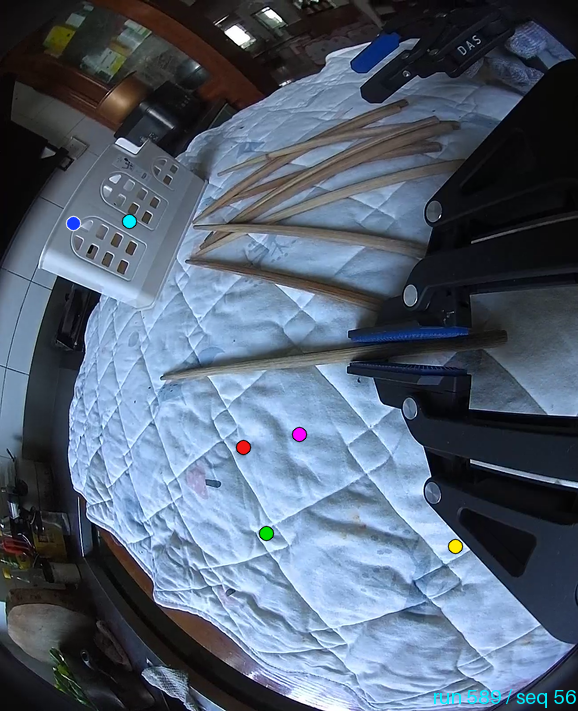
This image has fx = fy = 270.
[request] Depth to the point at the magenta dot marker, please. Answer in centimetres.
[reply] 13.5 centimeters
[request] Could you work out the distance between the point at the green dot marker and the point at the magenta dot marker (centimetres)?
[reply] 6.2 centimeters
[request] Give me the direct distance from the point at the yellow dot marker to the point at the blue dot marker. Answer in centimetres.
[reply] 35.3 centimeters
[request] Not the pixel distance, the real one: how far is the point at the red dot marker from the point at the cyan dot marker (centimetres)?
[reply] 24.7 centimeters
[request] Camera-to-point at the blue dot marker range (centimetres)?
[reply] 17.8 centimeters
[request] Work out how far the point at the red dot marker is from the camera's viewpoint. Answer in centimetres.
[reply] 15.2 centimeters
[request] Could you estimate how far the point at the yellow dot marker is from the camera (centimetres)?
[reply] 7.7 centimeters
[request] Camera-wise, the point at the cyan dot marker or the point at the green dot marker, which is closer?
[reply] the point at the green dot marker
